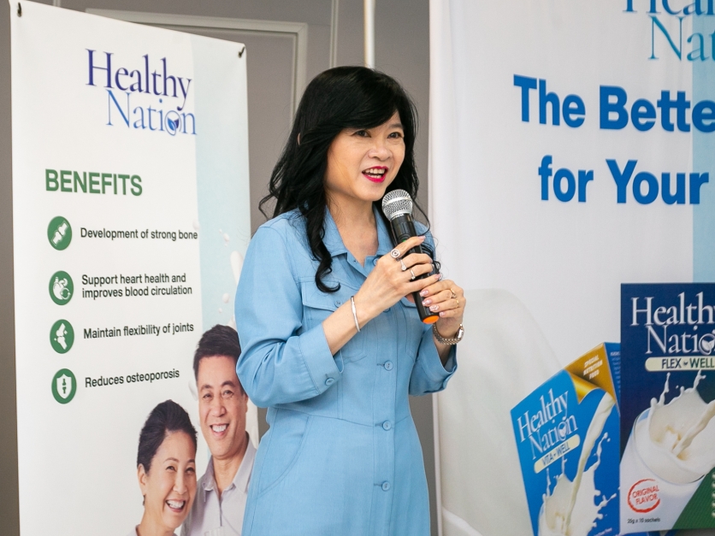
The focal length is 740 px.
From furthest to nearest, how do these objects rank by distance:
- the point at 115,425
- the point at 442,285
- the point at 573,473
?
the point at 573,473 > the point at 115,425 > the point at 442,285

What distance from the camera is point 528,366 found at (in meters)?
2.72

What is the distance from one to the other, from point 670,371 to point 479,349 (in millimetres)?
731

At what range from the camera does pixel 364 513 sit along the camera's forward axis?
140 centimetres

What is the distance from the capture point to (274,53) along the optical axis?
11.2 ft

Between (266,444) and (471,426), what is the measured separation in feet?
4.52

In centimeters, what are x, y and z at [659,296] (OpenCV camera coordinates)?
(113, 11, 275)

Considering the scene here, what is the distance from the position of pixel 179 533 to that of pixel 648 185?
208cm

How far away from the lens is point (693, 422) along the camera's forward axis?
274 cm

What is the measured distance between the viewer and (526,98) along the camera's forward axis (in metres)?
2.68

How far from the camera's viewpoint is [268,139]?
345cm

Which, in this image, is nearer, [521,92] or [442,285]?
[442,285]

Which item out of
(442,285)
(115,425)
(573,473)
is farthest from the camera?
(573,473)

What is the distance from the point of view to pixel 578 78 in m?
2.72

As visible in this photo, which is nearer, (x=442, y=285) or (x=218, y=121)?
(x=442, y=285)

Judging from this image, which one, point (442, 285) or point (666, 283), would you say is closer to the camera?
point (442, 285)

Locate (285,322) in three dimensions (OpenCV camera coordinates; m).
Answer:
(-0.13, 0.10, 1.36)

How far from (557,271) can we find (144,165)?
59.1 inches

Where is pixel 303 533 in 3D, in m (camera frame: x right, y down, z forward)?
(-0.10, 0.49, 1.37)

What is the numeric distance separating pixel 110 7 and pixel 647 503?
114 inches

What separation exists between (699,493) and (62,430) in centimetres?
225

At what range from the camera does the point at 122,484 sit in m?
2.32

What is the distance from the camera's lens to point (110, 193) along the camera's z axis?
7.56 ft
